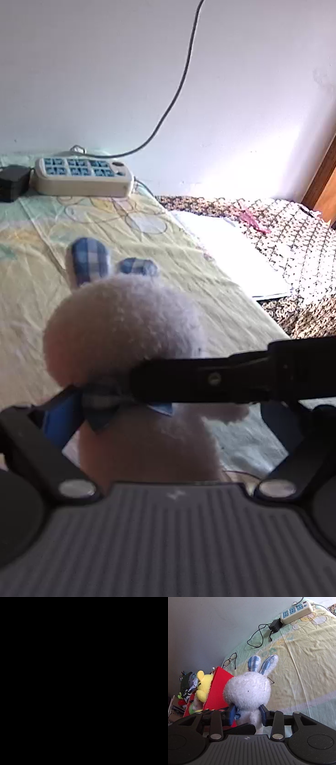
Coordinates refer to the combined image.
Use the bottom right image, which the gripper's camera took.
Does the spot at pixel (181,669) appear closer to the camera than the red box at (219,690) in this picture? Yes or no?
No.

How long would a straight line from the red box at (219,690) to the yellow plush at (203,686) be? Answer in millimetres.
Around 52 millimetres.

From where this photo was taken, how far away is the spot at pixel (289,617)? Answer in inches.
Around 15.3 inches.

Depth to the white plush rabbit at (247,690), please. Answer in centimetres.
Around 12.6 centimetres.

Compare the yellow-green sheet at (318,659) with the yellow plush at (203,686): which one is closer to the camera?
The yellow-green sheet.

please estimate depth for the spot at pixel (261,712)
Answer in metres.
Around 0.120 metres.

